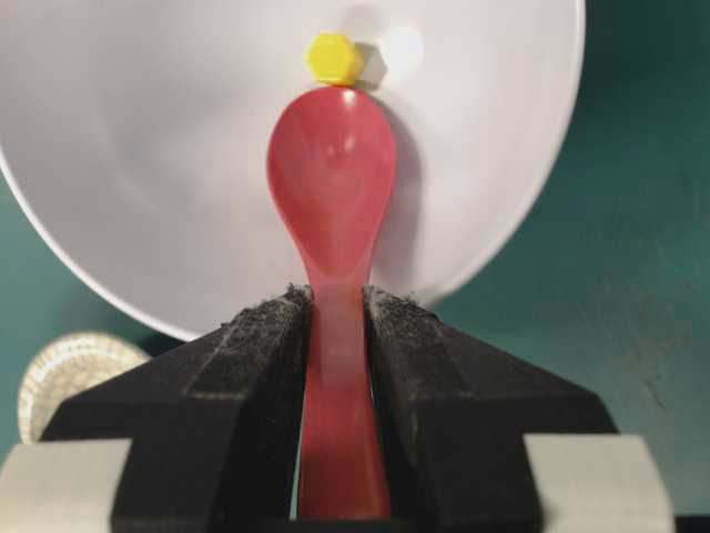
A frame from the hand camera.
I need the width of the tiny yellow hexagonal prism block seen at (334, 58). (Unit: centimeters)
About 2cm across.
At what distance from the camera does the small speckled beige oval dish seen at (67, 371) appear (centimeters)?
Estimated at 25cm.
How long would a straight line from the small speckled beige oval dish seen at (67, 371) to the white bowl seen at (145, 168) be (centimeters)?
roughly 8cm
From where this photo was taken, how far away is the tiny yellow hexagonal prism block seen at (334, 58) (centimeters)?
Roughly 22cm.
